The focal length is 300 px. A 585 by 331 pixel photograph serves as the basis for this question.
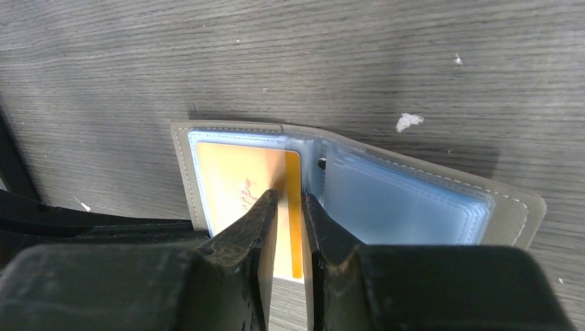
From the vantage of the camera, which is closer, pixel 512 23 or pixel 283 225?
pixel 512 23

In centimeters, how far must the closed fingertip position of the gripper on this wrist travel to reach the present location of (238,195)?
2.7

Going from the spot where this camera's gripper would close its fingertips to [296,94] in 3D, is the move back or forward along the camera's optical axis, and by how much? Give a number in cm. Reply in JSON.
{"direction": "back", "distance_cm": 1.8}

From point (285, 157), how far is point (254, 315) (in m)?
0.07

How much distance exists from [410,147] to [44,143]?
0.28 metres

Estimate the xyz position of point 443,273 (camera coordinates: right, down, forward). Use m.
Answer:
(0.017, 0.012, 0.033)

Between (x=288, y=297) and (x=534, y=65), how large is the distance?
0.608ft

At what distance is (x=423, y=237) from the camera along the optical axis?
0.360 ft

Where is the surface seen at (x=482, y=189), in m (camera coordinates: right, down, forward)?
(0.067, 0.008, 0.106)

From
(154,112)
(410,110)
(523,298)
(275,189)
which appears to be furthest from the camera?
(154,112)

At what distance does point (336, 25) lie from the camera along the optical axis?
11.2 cm

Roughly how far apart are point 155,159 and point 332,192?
0.405 ft

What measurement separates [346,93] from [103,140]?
17.6 centimetres

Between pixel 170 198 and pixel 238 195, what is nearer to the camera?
pixel 238 195

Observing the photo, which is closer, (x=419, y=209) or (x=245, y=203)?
(x=419, y=209)

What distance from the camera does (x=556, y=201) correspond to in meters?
0.11

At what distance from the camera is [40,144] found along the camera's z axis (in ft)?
0.80

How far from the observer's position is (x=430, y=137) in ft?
0.38

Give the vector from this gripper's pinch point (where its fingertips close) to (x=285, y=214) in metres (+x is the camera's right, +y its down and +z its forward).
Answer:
(-0.001, 0.007, 0.001)

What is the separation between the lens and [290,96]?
133 mm

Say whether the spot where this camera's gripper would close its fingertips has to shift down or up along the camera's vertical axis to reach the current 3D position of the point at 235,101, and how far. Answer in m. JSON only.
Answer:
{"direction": "up", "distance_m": 0.049}

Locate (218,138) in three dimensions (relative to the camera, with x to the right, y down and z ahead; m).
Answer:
(-0.037, -0.014, 0.144)

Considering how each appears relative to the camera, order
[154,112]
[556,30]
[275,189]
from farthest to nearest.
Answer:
[154,112]
[275,189]
[556,30]

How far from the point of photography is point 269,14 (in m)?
0.12

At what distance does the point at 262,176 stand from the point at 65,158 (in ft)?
0.64

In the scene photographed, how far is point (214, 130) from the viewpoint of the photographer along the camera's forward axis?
146 mm

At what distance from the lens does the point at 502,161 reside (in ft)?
0.36
